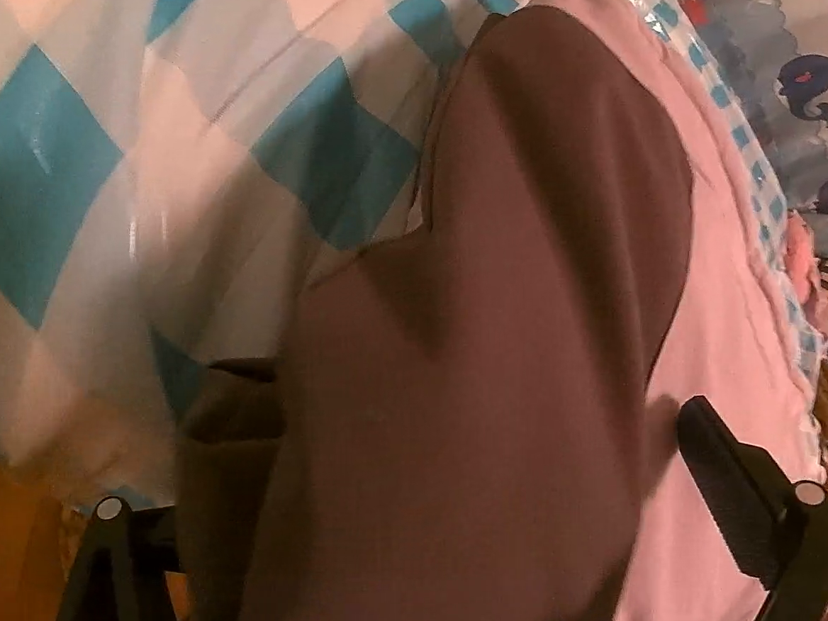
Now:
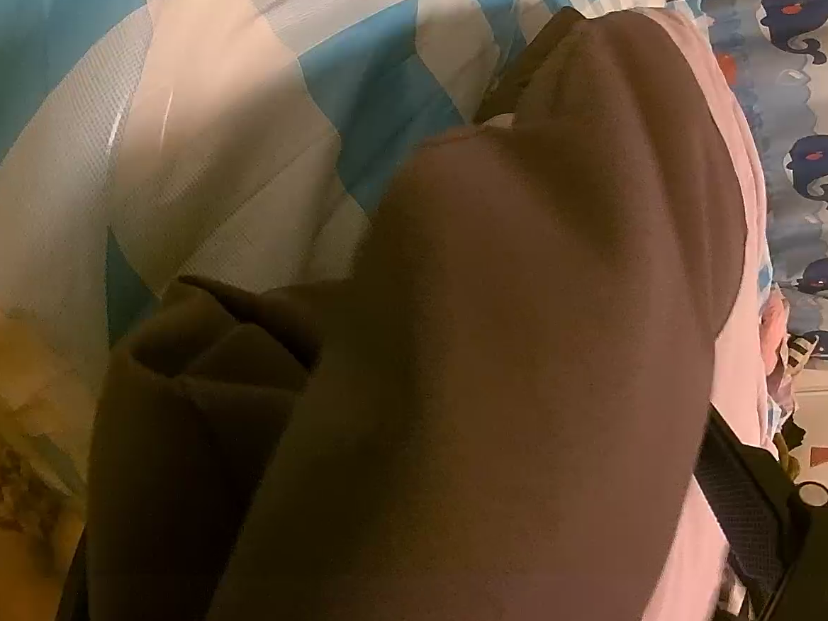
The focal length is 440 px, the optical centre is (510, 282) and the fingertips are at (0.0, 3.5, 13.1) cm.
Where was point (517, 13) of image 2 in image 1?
[452, 26]
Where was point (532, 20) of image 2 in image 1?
[469, 26]
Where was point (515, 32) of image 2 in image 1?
[453, 44]
